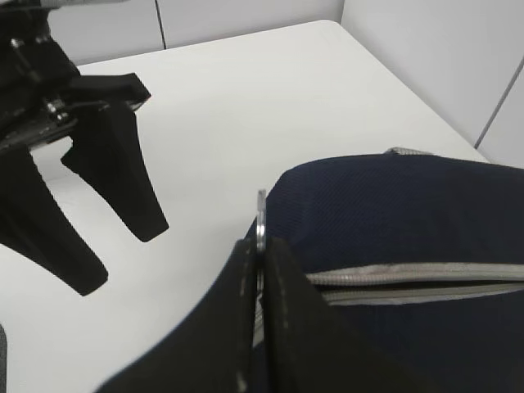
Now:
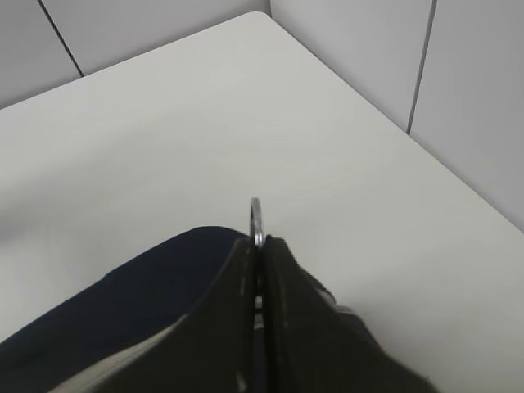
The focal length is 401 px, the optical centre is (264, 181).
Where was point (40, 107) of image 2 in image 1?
[126, 70]
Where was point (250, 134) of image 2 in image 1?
[330, 126]
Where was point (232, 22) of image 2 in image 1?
[306, 25]
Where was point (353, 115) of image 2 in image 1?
[425, 123]
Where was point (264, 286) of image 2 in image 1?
on the gripper
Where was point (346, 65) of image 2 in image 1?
[420, 79]
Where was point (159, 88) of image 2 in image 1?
[240, 72]
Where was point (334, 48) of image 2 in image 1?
[409, 63]
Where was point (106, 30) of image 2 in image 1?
[198, 11]
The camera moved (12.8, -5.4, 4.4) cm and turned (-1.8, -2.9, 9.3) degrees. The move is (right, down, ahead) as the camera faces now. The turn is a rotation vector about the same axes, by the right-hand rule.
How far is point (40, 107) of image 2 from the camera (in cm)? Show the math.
Match in image 1: (126, 70)
Lens distortion: small
Without the rotation = (126, 70) rotated by (1.8, 2.9, -9.3) degrees = (130, 80)
Shift in x = 130 - 40 = 90 px
Pixels from centre = 130 - 264 = -134 px
Depth = (focal length · move right - pixels from centre · move ahead) / shift = (401 · 12.8 - (-134) · 4.4) / 90 = (5132.8 - (-589.6)) / 90 = 5722.4 / 90 = 63.6 cm
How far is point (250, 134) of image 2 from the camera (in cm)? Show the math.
Match in image 1: (330, 126)
Lens distortion: small
Without the rotation = (330, 126) rotated by (1.8, 2.9, -9.3) degrees = (340, 101)
Shift in x = 340 - 250 = 90 px
Pixels from centre = 340 - 264 = 76 px
Depth = (focal length · move right - pixels from centre · move ahead) / shift = (401 · 12.8 - 76 · 4.4) / 90 = (5132.8 - 334.4) / 90 = 4798.4 / 90 = 53.3 cm
